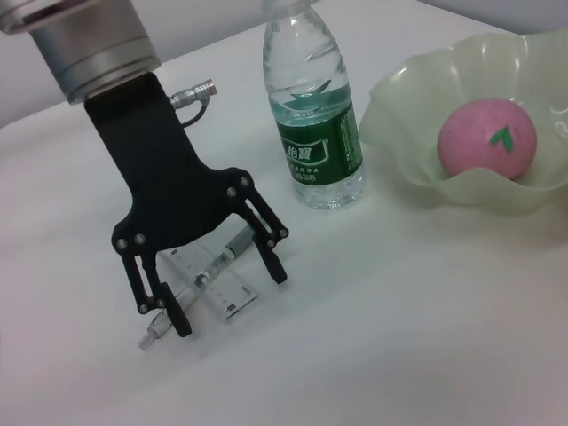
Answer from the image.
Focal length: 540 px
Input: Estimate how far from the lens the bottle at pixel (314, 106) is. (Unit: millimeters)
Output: Its depth is about 375 millimeters.
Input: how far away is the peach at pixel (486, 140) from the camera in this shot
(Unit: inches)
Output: Close to 14.7 inches.
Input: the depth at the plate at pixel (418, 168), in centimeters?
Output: Its depth is about 41.1 centimeters.
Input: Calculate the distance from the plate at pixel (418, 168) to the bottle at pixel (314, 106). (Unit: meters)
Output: Around 0.097 meters, point to point.
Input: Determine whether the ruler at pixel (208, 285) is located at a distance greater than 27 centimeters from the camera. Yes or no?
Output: Yes
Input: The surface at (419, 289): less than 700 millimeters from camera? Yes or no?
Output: Yes
